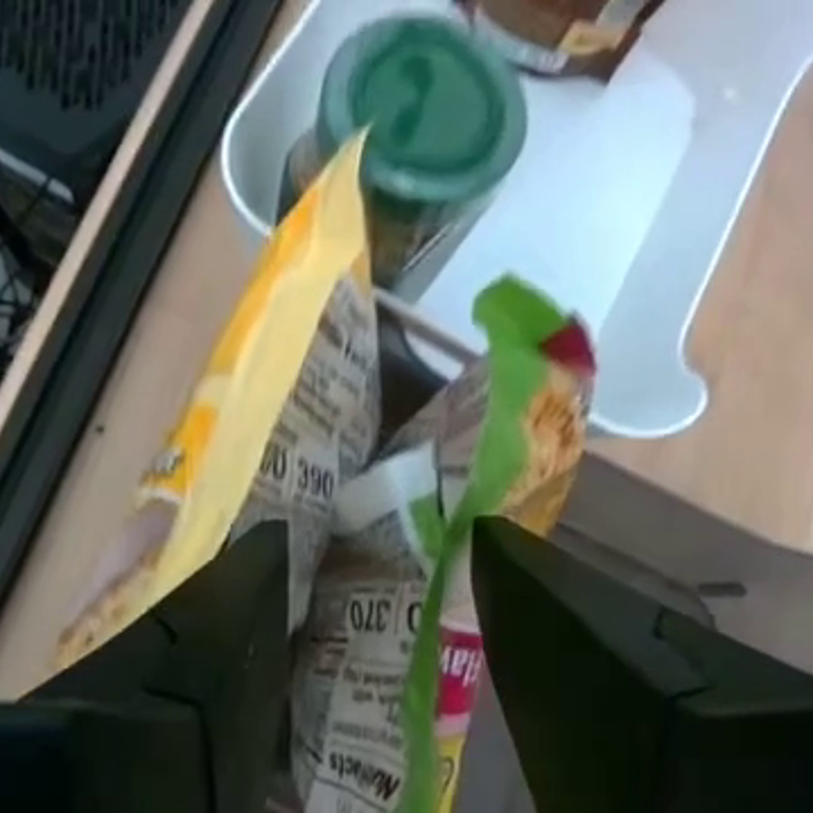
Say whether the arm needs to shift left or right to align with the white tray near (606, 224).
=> right
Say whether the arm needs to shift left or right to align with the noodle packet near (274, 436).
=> left
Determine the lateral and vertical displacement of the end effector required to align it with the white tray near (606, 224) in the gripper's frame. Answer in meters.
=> right 0.101, up 0.029
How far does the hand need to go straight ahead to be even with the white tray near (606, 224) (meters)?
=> 0.186
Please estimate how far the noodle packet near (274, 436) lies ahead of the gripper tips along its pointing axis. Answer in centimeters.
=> 0.9
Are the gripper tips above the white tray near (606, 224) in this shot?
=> no
